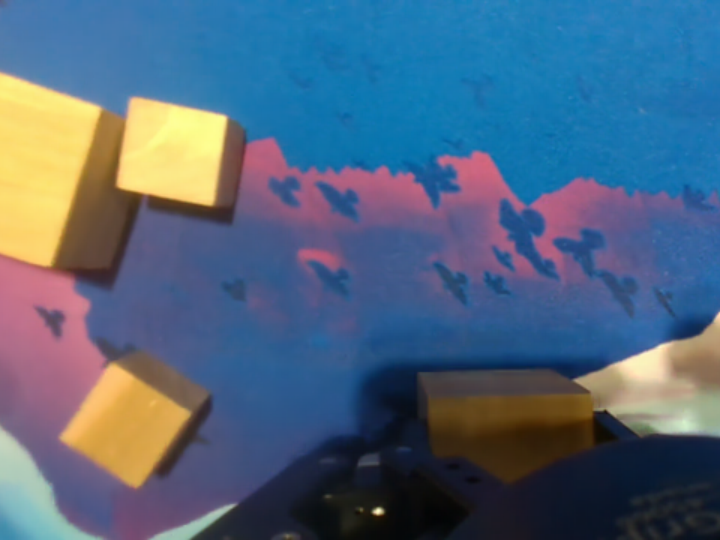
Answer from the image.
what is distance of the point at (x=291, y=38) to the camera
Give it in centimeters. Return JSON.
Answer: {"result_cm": 24.0}
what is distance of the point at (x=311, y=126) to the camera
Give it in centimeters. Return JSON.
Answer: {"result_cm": 24.1}
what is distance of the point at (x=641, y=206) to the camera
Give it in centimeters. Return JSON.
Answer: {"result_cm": 24.2}
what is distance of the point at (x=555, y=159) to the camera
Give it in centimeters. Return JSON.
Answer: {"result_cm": 24.1}
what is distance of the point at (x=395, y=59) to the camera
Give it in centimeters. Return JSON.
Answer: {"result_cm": 24.0}
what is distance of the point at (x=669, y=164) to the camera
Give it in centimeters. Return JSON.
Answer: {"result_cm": 24.1}
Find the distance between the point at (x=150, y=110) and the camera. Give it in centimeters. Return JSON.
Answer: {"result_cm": 21.3}
